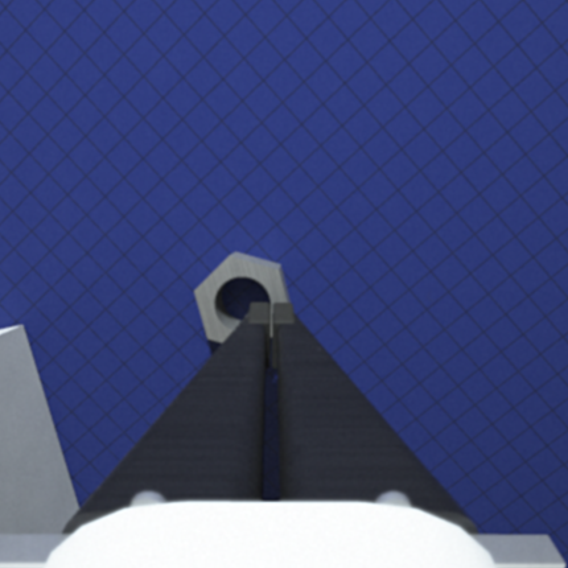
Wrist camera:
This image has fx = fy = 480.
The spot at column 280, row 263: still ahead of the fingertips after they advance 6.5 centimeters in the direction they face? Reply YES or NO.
NO
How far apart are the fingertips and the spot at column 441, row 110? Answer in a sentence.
The spot at column 441, row 110 lies roughly 10.1 centimeters from the fingertips.
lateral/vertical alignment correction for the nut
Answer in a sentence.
Relative to where the gripper currently aims, the nut lies 1.3 centimeters to the left and 1.5 centimeters up.
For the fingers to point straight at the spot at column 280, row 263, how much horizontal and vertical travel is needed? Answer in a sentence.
To point right at the spot at column 280, row 263, I need to shift 0.4 centimeters to the right and 1.1 centimeters up.
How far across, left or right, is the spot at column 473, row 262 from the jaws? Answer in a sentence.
The side-to-side move that centers the gripper on the spot at column 473, row 262 is 7.8 centimeters to the right.
